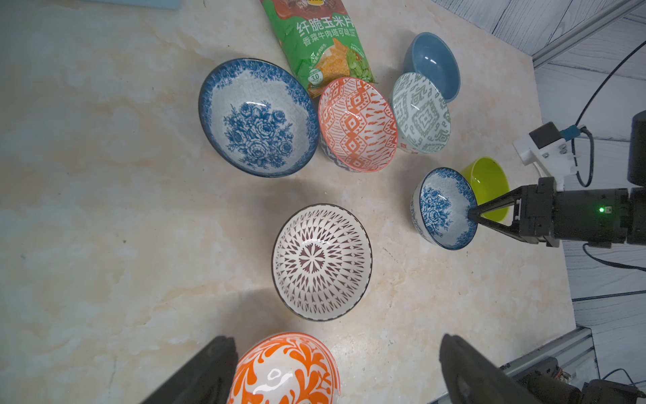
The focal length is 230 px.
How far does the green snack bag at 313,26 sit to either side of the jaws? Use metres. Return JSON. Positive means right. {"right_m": -0.020}
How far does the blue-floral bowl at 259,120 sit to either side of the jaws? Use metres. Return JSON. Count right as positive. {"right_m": -0.086}
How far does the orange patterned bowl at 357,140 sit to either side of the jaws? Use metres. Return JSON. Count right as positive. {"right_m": 0.043}
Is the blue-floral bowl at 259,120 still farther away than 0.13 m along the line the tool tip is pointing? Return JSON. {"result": true}
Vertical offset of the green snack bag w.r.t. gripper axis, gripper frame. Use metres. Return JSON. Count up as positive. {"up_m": 0.155}
